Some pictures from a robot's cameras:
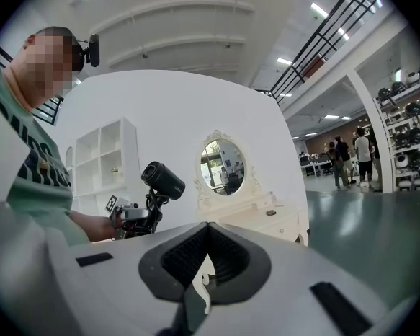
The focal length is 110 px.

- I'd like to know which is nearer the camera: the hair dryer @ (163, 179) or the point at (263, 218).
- The hair dryer @ (163, 179).
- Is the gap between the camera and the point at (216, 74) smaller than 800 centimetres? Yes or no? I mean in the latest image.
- Yes.
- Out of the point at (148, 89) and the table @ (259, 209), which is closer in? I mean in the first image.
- The table @ (259, 209).
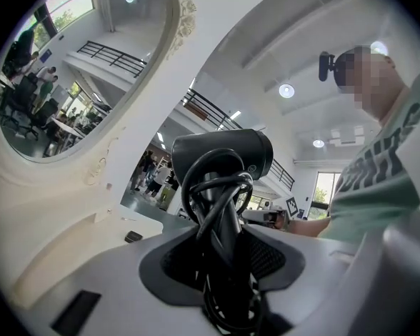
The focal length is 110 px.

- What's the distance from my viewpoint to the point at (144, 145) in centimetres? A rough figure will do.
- 99 centimetres.
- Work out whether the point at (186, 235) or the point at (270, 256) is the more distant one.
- The point at (186, 235).
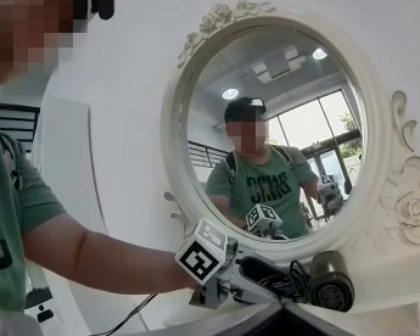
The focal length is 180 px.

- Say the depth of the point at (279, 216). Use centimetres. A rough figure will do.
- 40 centimetres.
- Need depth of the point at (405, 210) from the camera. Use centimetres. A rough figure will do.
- 20 centimetres.
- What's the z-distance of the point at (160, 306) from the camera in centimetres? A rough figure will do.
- 62 centimetres.
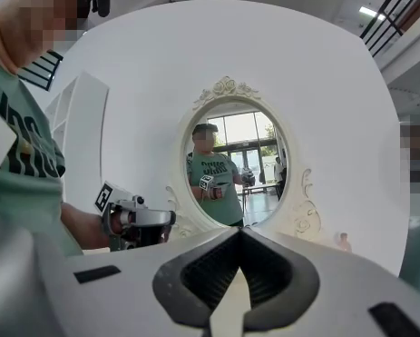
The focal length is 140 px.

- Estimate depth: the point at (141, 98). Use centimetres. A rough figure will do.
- 71 centimetres.
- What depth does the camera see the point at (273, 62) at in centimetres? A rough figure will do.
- 50 centimetres.
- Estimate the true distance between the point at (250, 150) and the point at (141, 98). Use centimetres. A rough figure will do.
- 67 centimetres.
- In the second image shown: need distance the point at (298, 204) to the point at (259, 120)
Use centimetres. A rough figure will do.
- 472 centimetres.
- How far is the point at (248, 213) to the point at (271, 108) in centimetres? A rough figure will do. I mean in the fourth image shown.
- 47 centimetres.
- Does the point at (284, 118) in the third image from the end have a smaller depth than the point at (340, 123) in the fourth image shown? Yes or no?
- No.
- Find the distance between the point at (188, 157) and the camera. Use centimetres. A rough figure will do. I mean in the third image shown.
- 56 centimetres.
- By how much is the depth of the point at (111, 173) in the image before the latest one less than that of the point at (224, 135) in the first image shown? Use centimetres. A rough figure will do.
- 32 centimetres.
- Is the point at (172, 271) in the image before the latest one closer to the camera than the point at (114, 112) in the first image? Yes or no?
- Yes.
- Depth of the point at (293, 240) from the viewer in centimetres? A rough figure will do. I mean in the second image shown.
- 5 centimetres.
